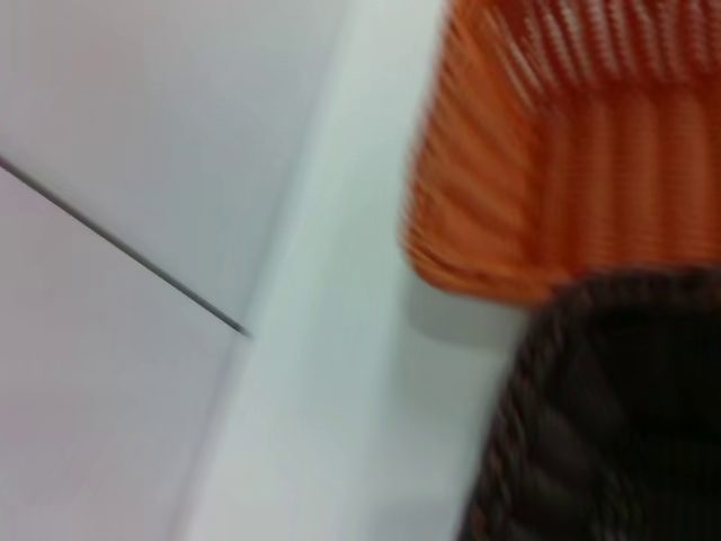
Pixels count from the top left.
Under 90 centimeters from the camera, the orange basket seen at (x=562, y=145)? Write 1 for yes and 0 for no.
1
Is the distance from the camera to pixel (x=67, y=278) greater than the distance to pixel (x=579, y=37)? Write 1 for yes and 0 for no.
0
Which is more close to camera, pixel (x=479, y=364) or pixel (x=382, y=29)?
pixel (x=479, y=364)
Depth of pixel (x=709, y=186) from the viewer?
36.7 centimeters
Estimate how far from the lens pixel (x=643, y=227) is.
37.2 centimeters
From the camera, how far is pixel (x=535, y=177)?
41.3 centimeters
